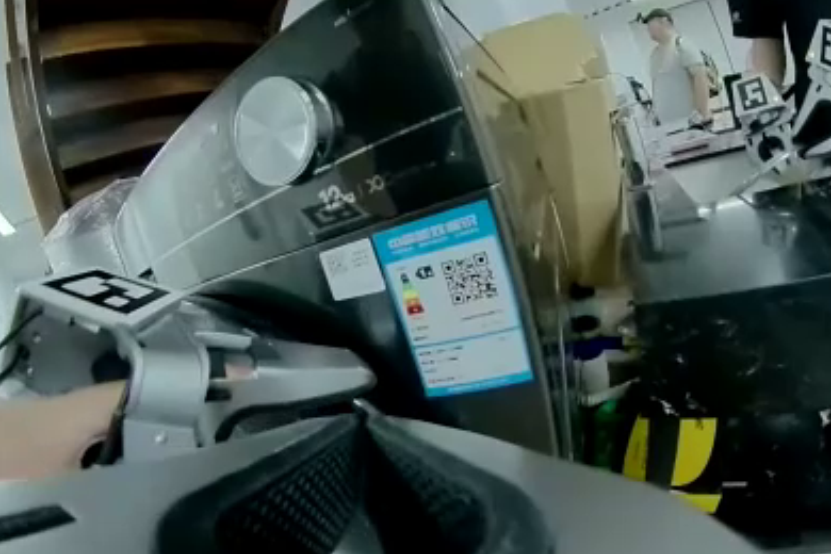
Q: Looking at the label at pixel (444, 284), how wide is it (m)? No need to be exact.
A: 0.07m
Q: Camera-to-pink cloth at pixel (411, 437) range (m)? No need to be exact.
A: No pink cloth in view, so I can't say.
